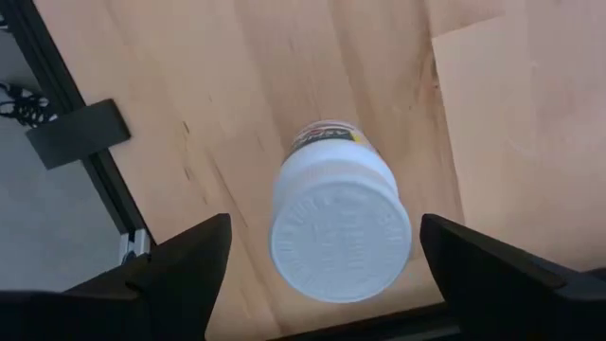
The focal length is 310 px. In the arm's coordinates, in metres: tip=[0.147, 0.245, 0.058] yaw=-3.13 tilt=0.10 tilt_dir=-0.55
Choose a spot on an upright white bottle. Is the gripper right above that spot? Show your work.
Upright white bottle: at (342, 232)
Going straight down, the gripper lands at: (330, 224)
Error right in the image ≈ 0.003 m
Error up in the image ≈ 0.007 m (as if seen from straight overhead; perspective puts the point's pixel below the landing spot)
Image right, in the arm's axes = (cos(yaw), sin(yaw)) = (cos(-3.13), sin(-3.13)) = (-1.000, -0.012)
Image up, in the arm's axes = (-sin(yaw), cos(yaw)) = (0.012, -1.000)
Move = error right × image right + error up × image up = 0.003 × (-1.000, -0.012) + 0.007 × (0.012, -1.000) = (-0.003, -0.007) m
Target = tip + move = (0.147, 0.245) + (-0.003, -0.007) = (0.144, 0.238) m
Distance to move = √((-0.003)² + (-0.007)²) = 0.008 m
Lined up (within 0.02 m)? 0.008 < 0.02, so yes
